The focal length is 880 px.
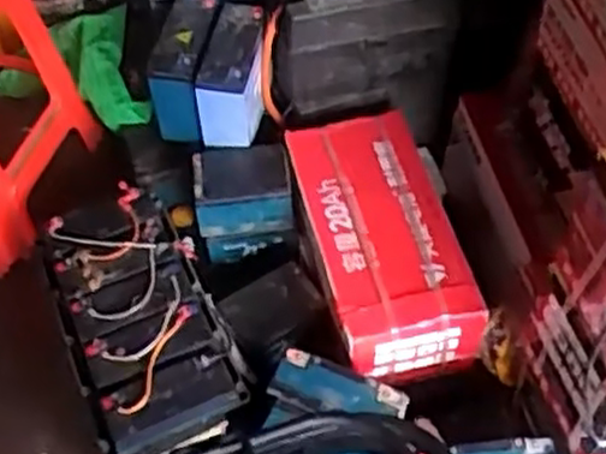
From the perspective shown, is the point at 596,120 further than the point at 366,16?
No

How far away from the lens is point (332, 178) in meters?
1.361

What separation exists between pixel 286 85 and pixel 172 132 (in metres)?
0.201

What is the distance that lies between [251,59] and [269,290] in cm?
34.7

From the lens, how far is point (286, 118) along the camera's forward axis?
1467mm

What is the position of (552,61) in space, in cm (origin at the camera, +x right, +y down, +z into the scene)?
(32.7, -21.8, 117.5)

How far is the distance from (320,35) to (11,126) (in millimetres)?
710

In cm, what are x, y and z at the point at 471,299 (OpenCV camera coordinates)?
(22.7, 9.8, 121.9)

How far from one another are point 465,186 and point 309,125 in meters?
0.268

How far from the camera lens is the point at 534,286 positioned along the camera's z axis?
4.040 feet

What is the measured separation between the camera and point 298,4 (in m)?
1.270

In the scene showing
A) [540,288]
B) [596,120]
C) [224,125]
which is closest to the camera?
[596,120]

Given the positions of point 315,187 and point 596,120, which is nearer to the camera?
point 596,120

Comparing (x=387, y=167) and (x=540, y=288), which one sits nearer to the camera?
(x=540, y=288)

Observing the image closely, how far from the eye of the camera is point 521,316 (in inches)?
49.04

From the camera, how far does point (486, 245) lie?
4.323 ft

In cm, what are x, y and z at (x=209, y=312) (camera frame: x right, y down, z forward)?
(-13.9, 12.7, 130.1)

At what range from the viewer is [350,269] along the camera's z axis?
1.262 metres

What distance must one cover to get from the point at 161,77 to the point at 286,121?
242 mm

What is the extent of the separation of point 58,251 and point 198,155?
10.21 inches

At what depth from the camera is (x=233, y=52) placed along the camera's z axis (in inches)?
51.55

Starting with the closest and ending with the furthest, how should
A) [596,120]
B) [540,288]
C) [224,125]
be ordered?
[596,120], [540,288], [224,125]

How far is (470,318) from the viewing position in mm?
1228
